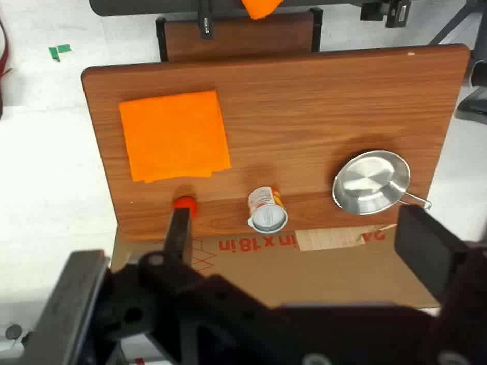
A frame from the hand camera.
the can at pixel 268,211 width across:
62 millimetres
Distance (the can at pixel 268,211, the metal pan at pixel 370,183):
190 millimetres
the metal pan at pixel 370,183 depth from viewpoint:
661 millimetres
